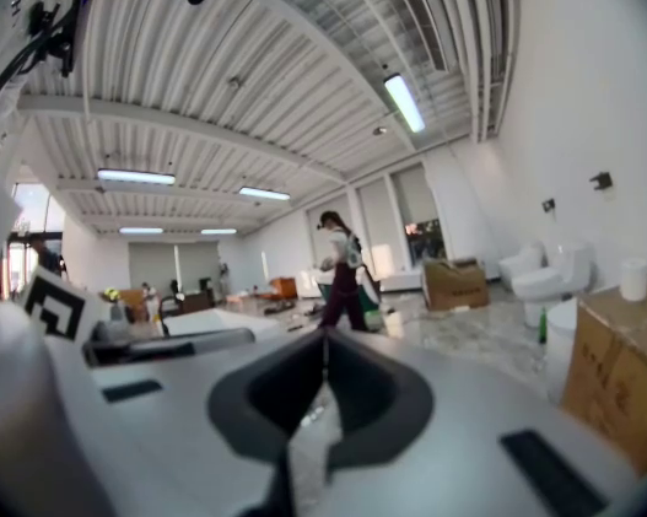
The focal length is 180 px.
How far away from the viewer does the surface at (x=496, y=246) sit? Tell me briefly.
In this image, the depth of the surface at (x=496, y=246) is roughly 2476 mm.
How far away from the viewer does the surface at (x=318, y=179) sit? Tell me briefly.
In this image, the depth of the surface at (x=318, y=179) is roughly 4223 mm.
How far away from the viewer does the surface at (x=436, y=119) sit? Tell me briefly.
In this image, the depth of the surface at (x=436, y=119) is roughly 2308 mm.
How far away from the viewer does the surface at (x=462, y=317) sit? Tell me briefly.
In this image, the depth of the surface at (x=462, y=317) is roughly 1864 mm.
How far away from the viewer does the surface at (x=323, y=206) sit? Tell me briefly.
In this image, the depth of the surface at (x=323, y=206) is roughly 5073 mm.
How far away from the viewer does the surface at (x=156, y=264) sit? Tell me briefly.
In this image, the depth of the surface at (x=156, y=264) is roughly 5523 mm.
